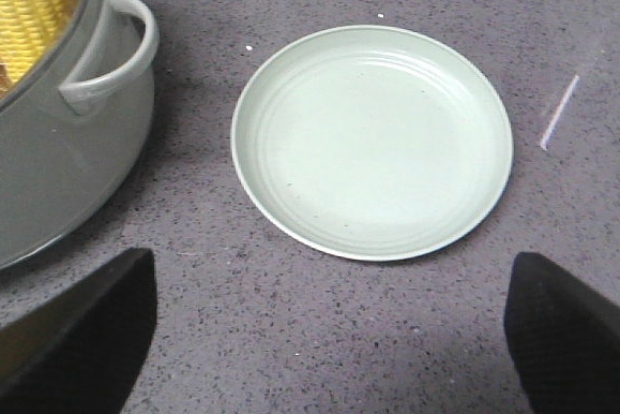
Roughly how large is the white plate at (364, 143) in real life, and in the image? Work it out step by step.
Physical size ≈ 19.3 cm
Edges: (231, 143), (511, 143)
Apparent size = 511 - 231 = 280 px
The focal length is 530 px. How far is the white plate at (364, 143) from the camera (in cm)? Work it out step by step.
Depth = focal length × physical size / apparent size = 530 × 19.3 / 280 = 36.5 cm
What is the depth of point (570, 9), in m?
0.480
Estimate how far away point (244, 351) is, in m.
0.325
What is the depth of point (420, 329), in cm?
33.3
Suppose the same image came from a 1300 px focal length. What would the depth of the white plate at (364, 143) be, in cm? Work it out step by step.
Depth = focal length × physical size / apparent size = 1300 × 19.3 / 280 = 89.6 cm
